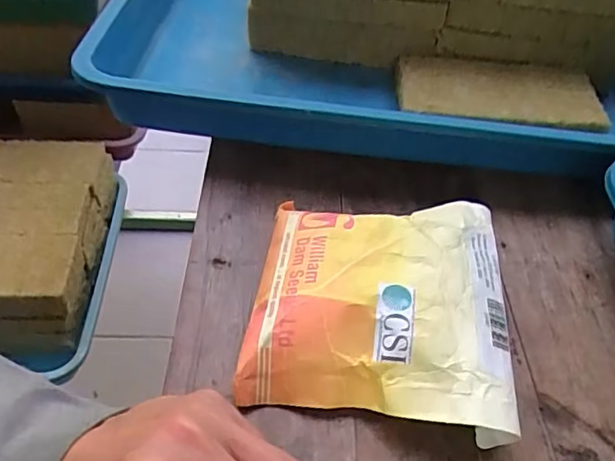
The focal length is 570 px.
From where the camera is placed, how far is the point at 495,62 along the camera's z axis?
42.7 cm

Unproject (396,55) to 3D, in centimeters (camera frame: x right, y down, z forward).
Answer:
(7.3, -14.3, 46.0)

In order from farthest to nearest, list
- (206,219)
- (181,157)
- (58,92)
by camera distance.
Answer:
(181,157), (58,92), (206,219)

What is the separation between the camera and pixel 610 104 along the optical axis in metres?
0.462

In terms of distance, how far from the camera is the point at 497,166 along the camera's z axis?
367 mm

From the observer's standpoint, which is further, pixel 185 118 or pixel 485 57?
pixel 485 57

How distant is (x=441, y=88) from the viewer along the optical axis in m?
0.409

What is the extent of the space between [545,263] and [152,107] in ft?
0.846

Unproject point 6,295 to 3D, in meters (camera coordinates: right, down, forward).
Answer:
(-0.281, 0.061, 0.547)

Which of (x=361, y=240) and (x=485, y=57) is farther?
(x=485, y=57)

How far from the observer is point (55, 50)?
70.9 centimetres

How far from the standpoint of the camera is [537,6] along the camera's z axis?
1.342 feet

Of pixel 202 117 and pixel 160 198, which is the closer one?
pixel 202 117

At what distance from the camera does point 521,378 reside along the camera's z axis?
10.77 inches

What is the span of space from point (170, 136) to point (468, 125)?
1213mm

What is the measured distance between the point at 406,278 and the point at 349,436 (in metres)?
0.076

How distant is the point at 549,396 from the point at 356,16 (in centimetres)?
30.8

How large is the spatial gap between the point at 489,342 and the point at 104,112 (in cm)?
62.8

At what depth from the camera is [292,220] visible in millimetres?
310

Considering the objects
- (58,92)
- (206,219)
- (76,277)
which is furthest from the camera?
(58,92)

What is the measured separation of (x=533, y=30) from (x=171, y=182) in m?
1.314

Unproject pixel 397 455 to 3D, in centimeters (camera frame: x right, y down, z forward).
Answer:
(3.9, 9.8, 24.7)

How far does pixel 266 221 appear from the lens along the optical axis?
0.342m
